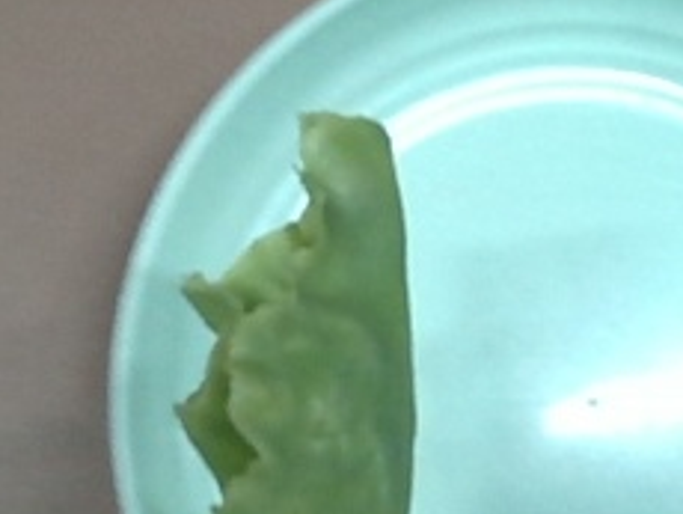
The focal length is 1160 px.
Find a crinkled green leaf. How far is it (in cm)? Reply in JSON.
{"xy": [286, 441], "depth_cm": 12.2}
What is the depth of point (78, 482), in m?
0.246
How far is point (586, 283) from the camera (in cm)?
25.5
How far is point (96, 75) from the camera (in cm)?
26.1
